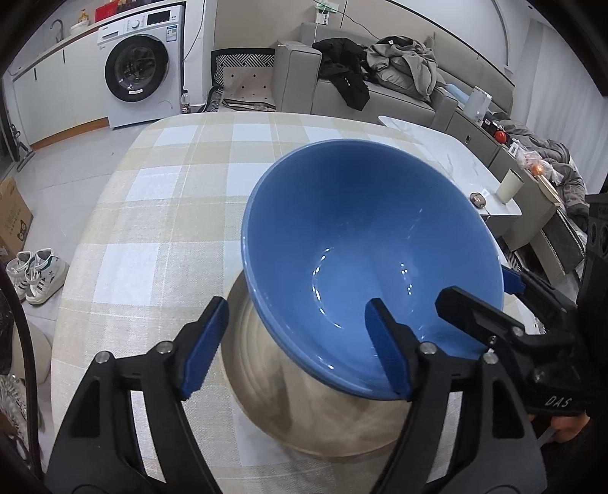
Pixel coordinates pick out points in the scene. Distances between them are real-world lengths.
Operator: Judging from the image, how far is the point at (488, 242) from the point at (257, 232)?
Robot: 20.5 centimeters
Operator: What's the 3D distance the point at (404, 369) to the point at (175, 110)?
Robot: 234.6 centimeters
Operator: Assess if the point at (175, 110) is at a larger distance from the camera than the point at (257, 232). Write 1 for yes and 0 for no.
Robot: 1
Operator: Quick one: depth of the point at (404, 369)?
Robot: 6.5 centimeters
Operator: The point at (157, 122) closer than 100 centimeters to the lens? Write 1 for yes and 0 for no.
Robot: 1
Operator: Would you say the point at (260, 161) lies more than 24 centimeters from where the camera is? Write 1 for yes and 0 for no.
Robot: 1
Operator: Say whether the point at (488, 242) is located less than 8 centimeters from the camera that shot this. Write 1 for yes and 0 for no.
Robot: 0
